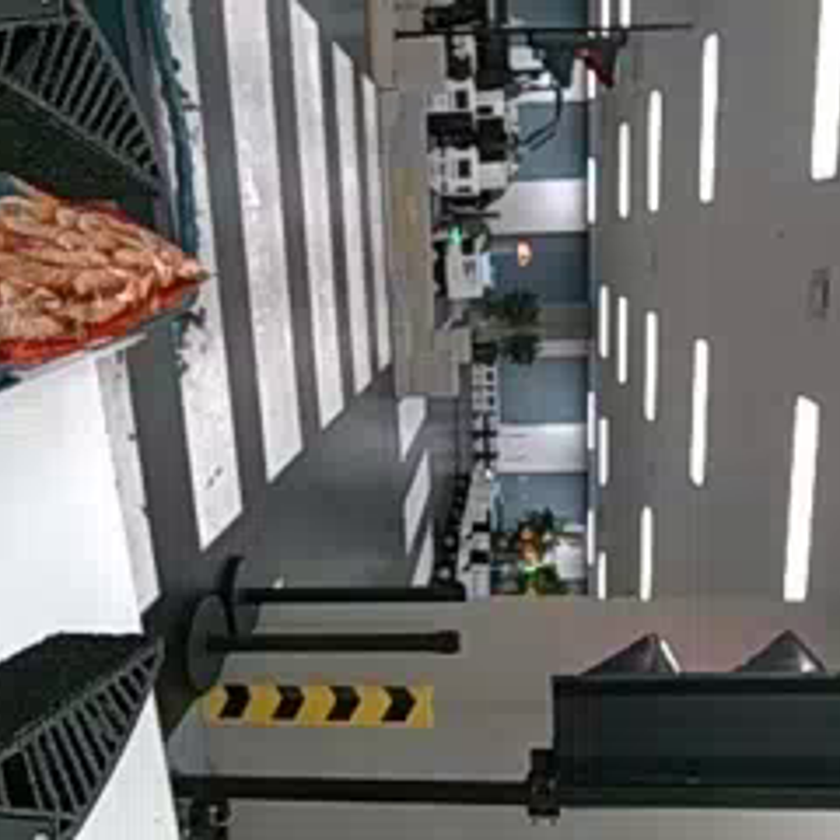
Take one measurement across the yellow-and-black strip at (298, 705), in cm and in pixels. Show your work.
Actual size: about 78.6 cm
Edge pixels: (201, 705), (432, 705)
Apparent size = 432 - 201 = 231 px
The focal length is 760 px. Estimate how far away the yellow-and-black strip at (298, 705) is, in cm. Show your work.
Distance from the camera = focal length * actual size / apparent size = 760 * 78.6 / 231 = 258.6 cm
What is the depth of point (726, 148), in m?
5.641
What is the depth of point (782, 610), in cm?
302.4
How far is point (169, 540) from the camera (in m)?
2.396
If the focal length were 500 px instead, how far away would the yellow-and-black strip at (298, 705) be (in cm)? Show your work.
Distance from the camera = focal length * actual size / apparent size = 500 * 78.6 / 231 = 170.1 cm
